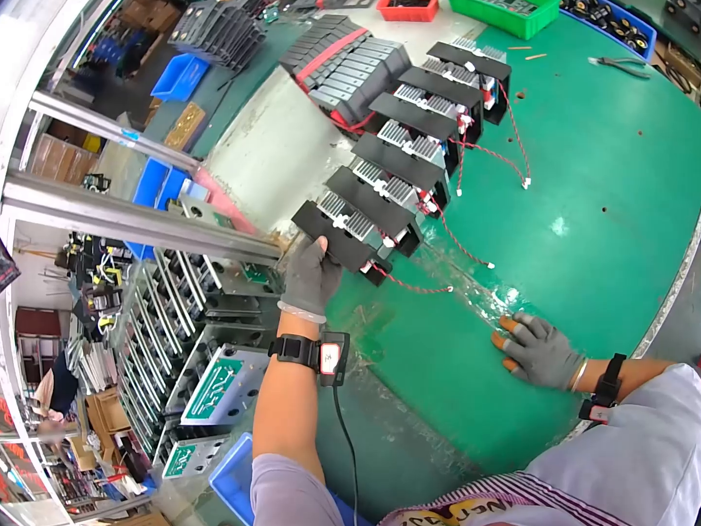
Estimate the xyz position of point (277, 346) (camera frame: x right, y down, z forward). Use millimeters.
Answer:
(-94, 105, 363)

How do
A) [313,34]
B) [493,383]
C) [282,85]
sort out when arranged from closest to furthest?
[493,383]
[313,34]
[282,85]

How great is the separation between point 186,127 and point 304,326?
0.848 m

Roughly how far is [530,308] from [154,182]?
1075 mm

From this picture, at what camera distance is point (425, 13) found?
50.3 cm

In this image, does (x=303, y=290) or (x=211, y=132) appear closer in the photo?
(x=303, y=290)

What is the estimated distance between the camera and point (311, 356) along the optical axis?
1.187 ft

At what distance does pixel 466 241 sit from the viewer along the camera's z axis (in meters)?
0.451

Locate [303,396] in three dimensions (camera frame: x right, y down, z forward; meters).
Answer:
(-0.058, 0.156, 0.325)

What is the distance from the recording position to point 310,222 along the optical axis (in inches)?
16.61

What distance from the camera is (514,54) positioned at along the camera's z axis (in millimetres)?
436

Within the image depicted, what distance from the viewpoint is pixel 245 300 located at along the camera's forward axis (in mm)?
593

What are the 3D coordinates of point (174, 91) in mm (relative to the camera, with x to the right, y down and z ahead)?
(-678, -634, 841)

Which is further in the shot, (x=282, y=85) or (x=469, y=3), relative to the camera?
(x=282, y=85)

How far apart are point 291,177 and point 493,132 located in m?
0.421

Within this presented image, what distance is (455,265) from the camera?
1.496ft

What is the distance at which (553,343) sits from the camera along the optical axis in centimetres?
34.7

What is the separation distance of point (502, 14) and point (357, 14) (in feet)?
1.427

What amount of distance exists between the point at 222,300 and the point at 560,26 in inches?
36.50

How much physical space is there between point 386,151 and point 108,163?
1.748 metres

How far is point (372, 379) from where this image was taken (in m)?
0.491

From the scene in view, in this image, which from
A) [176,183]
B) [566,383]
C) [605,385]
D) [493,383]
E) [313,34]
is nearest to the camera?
[605,385]

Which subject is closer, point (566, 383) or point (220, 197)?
point (566, 383)
